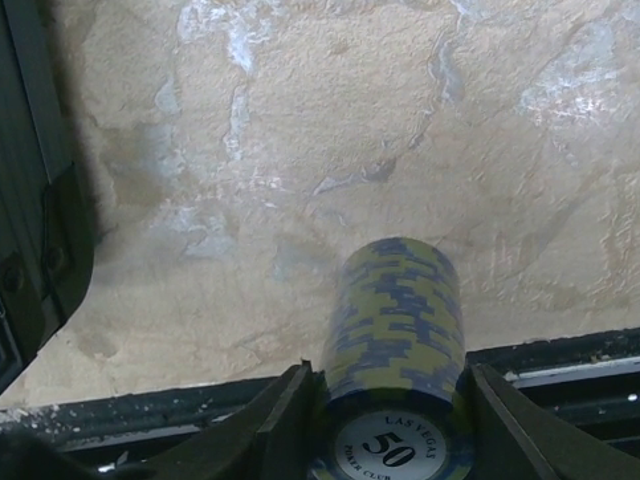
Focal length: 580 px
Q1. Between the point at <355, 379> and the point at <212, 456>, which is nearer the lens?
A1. The point at <212, 456>.

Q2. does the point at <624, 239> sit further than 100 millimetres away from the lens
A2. Yes.

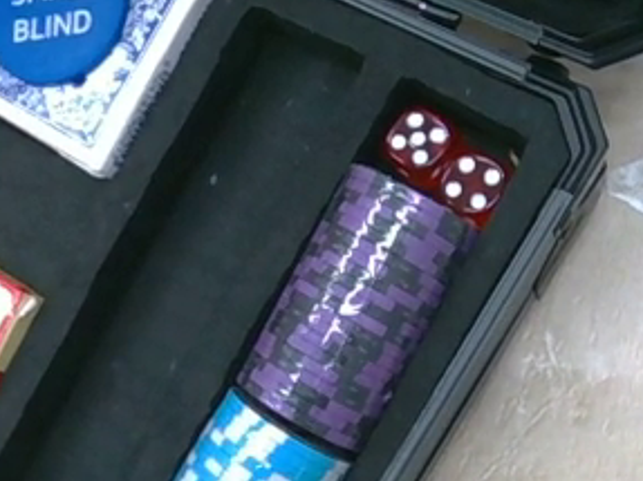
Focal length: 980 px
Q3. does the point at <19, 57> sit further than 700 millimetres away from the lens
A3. No.

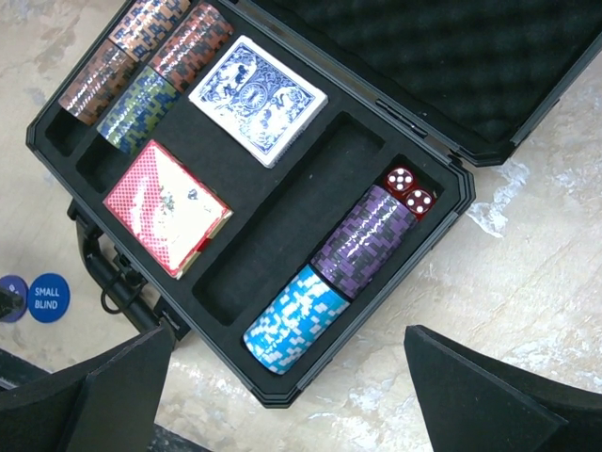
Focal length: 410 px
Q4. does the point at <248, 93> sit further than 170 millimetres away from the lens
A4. Yes.

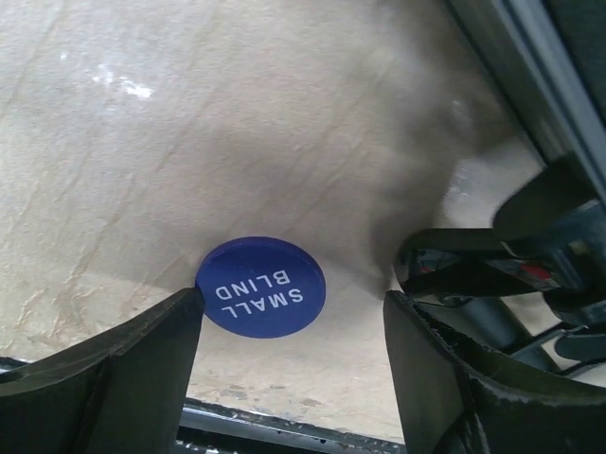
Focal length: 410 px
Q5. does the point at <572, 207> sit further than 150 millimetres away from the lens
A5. No.

